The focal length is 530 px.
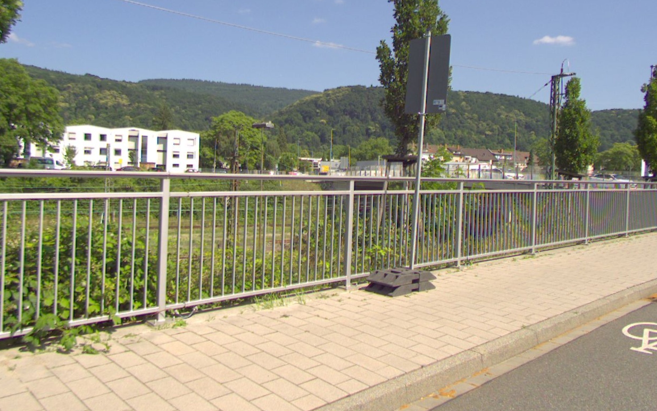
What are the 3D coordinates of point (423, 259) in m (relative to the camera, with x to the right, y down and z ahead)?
(1.36, 0.74, 7.81)

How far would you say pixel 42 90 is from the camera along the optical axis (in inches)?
2851

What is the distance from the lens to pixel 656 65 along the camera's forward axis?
1910cm

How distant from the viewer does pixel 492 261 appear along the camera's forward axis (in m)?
8.76

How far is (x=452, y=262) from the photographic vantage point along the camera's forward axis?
876 centimetres

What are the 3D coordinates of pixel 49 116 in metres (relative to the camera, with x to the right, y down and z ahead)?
(-40.06, -12.24, 72.79)

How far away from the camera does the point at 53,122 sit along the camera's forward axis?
72887mm

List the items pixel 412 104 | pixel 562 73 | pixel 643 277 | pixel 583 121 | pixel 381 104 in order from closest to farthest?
pixel 412 104
pixel 643 277
pixel 381 104
pixel 583 121
pixel 562 73

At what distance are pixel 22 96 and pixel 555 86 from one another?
221 feet

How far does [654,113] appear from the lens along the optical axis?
62.4ft

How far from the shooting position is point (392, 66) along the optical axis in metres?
9.21

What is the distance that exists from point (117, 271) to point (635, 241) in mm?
37632

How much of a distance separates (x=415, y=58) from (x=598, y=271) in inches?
168

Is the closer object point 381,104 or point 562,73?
point 381,104

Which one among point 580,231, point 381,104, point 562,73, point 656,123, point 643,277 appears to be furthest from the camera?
point 562,73

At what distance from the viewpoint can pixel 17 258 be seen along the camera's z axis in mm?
4392

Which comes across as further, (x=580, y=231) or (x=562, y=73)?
(x=562, y=73)

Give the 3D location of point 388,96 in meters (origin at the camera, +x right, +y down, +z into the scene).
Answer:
(1.04, -1.87, 9.38)

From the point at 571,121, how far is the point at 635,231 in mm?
3221

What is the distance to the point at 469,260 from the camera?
28.2 feet

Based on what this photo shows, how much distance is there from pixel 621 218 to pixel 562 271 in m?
5.97

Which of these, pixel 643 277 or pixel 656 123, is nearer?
pixel 643 277

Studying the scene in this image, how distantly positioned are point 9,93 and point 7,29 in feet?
253
